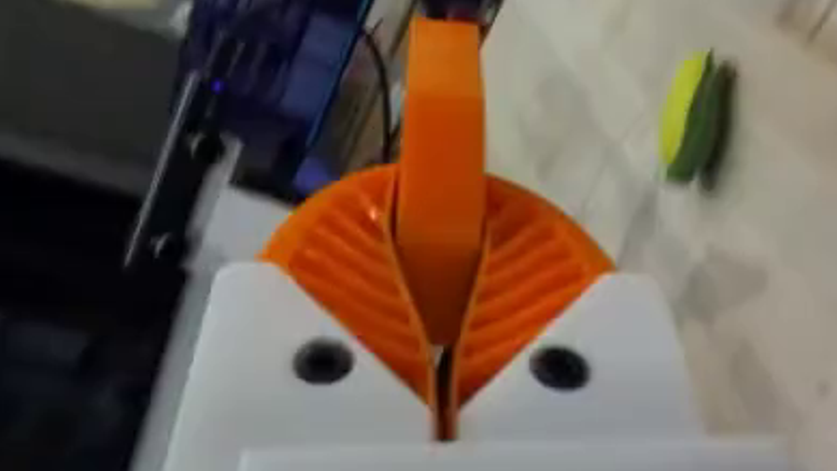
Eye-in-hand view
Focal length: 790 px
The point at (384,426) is 0.248 meters above the table.
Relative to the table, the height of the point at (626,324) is 0.219 meters.
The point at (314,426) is 0.255 meters above the table.
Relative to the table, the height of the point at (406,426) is 0.246 meters.
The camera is 0.274 meters above the table.
